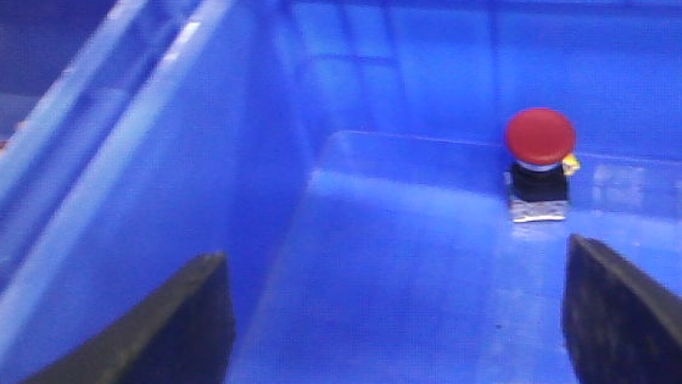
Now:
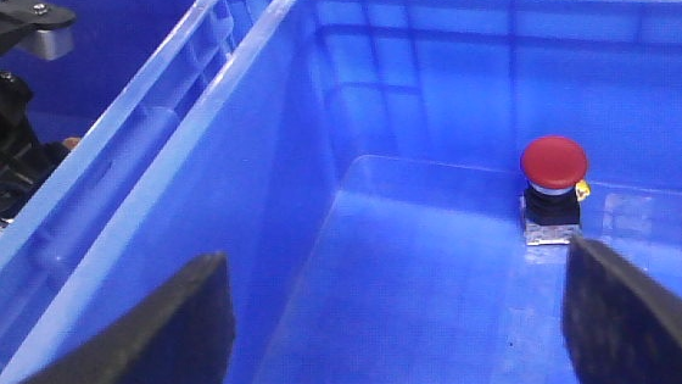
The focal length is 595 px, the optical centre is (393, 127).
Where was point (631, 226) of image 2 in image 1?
[622, 199]
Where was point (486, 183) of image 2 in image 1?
[470, 157]
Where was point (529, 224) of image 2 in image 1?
[515, 201]
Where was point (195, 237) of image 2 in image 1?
[152, 233]
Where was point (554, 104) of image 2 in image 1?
[540, 72]
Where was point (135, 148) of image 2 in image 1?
[83, 137]
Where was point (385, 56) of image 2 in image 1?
[357, 26]
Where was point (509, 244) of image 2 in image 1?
[495, 221]
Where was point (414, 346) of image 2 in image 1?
[397, 332]
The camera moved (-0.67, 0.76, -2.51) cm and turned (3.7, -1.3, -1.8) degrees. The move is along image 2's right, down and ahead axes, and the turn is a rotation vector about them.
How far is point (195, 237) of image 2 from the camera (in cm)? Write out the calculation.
Same point in image 1: (152, 233)
Lens distortion: small
Corrected for the turn = (152, 233) rotated by (-3.7, 1.3, 1.8) degrees = (161, 265)
Disparity in x = 161 − 195 = -34 px
Pixels from centre = 161 − 393 = -232 px
Depth = (focal length × move right − pixels from centre × move ahead) / disparity = (595 × (-0.67) − (-232) × (-2.51)) / (-34) = (-398.65 − 582.32) / (-34) = -980.97 / (-34) = 28.9 cm
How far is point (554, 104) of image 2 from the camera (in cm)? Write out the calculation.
Same point in image 1: (540, 72)
Lens distortion: small
Corrected for the turn = (540, 72) rotated by (-3.7, 1.3, 1.8) degrees = (555, 115)
Disparity in y = 115 − 104 = 11 px
Pixels from centre = 115 − 127 = -12 px
Depth = (focal length × move down − pixels from centre × move ahead) / disparity = (595 × 0.76 − (-12) × (-2.51)) / 11 = (452.2 − 30.12) / 11 = 422.08 / 11 = 38.4 cm
